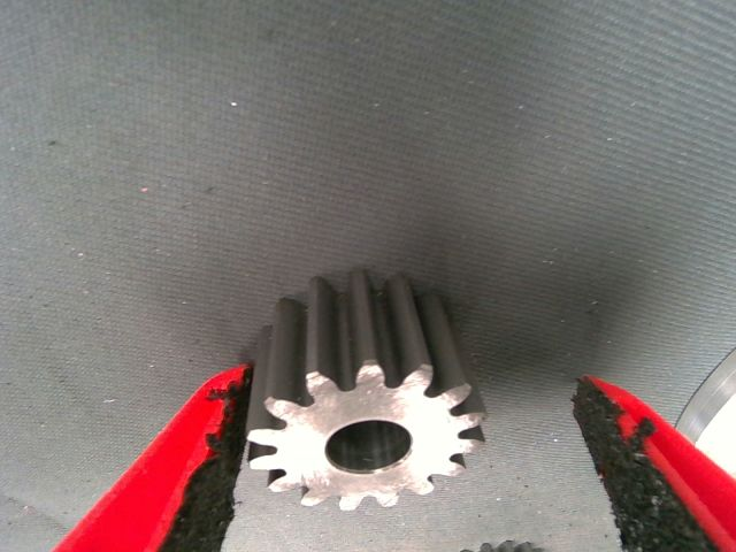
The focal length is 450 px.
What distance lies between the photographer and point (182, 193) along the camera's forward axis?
0.07 meters

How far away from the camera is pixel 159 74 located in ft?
0.20

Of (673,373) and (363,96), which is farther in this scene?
(673,373)

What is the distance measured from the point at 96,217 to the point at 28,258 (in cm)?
1.5

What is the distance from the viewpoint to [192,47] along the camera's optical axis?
0.194 feet

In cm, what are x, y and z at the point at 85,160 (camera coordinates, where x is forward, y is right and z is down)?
(6.6, -4.3, -1.8)

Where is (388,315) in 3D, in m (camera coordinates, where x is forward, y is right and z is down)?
(0.079, 0.002, 0.006)

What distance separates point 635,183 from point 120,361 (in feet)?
0.34

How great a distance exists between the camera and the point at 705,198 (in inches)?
3.20

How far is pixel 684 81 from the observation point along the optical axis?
6.9 centimetres

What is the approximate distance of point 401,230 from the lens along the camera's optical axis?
0.258 feet

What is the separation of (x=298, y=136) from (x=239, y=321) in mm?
38

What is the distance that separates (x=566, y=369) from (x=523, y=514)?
7.0cm

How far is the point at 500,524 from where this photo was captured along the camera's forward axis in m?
0.15

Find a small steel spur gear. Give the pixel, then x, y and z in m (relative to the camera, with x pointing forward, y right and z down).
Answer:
(365, 408), at (0.070, -0.002, 0.020)

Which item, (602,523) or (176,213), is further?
(602,523)

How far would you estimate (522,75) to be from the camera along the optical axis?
6.6 cm

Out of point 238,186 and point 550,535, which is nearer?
point 238,186
